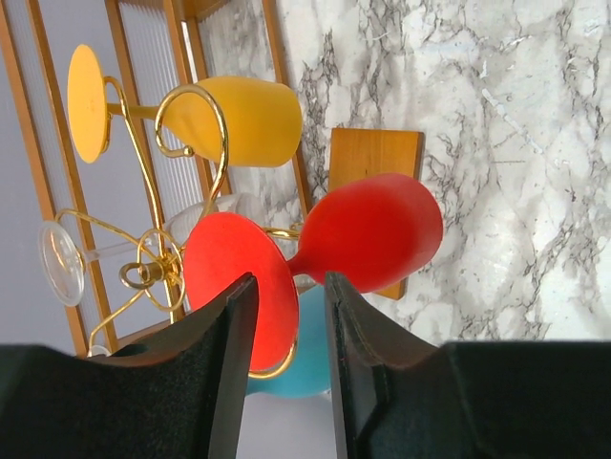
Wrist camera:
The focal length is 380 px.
Please compare pixel 253,138 and pixel 26,219 and say which is nearer to the camera.
A) pixel 253,138
B) pixel 26,219
A
Let me know the depth of pixel 209,256.
A) 794 mm
B) 375 mm
C) 177 mm
C
What's the distance from my viewpoint to pixel 143,111?
A) 1158 mm
B) 556 mm
C) 2412 mm
D) 267 mm
D
How far does pixel 589,41 lie from the point of view of this shot?
A) 689 mm
B) 340 mm
B
which of pixel 548,150 and pixel 1,245 does the camera see from farther away
A) pixel 1,245
B) pixel 548,150
A
